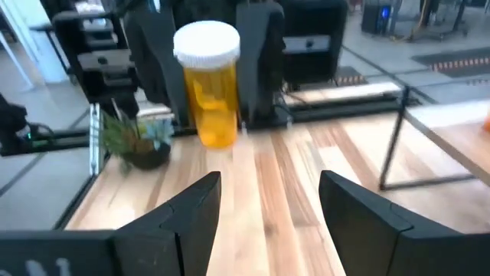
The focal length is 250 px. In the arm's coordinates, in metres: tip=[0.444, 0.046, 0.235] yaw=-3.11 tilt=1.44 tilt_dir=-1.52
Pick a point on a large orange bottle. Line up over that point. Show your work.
Large orange bottle: pixel (207, 39)
Spot straight below the gripper: below the picture
Gap right in the picture ≈ -0.020 m
Gap up in the picture ≈ 0.021 m
Picture right, in the arm's axes = (cos(yaw), sin(yaw)) = (cos(-3.11), sin(-3.11)) = (-1.000, -0.032)
Picture up, in the arm's axes = (-sin(yaw), cos(yaw)) = (0.032, -1.000)
Move = gap right × picture right + gap up × picture up = -0.020 × (-1.000, -0.032) + 0.021 × (0.032, -1.000) = (0.021, -0.020) m
New position = tip + move = (0.444, 0.046) + (0.021, -0.020) = (0.465, 0.026) m
Length of the move = √(0.021² + (-0.020)²) = 0.029 m
Lined up before moving (within 0.02 m)? 0.029 ≥ 0.02, so no
